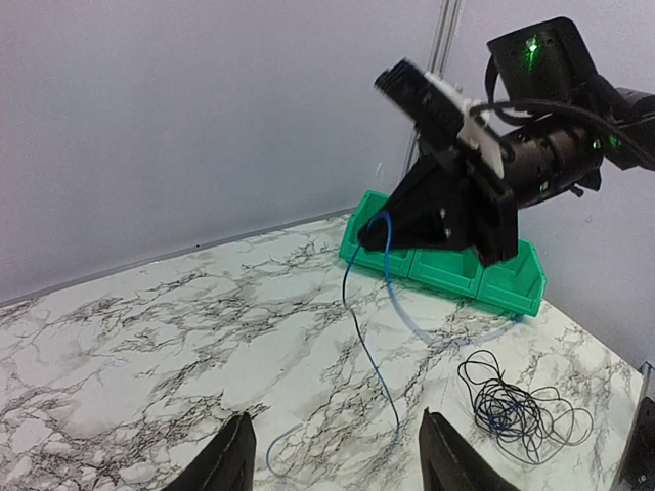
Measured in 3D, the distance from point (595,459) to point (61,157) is 33.3 in.
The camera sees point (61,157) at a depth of 14.5 in.
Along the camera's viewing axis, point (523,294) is 22.8 in out.
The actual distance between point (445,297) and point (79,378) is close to 22.3 in.
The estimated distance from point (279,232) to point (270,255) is 3.0 in.
